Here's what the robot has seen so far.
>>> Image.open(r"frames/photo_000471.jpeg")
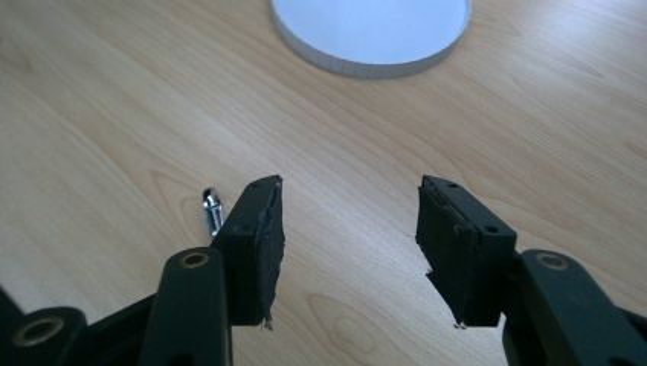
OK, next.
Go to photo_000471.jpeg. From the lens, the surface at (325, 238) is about 203 mm away.
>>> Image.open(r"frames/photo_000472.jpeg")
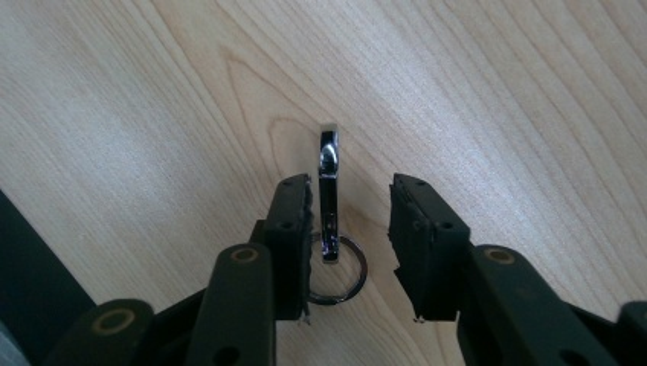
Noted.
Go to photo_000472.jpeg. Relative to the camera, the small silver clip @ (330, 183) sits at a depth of 91 mm.
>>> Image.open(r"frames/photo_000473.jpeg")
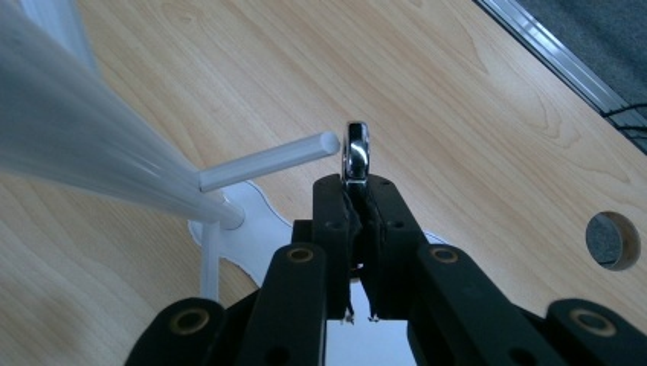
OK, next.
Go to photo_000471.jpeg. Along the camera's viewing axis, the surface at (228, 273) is 72 mm out.
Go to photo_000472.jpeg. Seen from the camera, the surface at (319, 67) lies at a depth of 122 mm.
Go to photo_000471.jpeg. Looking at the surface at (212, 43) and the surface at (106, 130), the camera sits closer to the surface at (106, 130).
